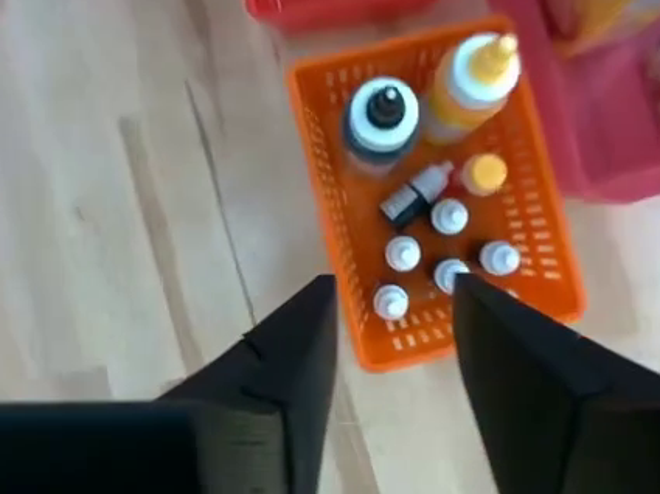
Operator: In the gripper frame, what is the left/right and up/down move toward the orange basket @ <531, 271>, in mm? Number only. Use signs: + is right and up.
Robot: (85, -69)
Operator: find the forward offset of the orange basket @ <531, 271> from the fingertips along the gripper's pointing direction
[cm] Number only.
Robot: 15.0
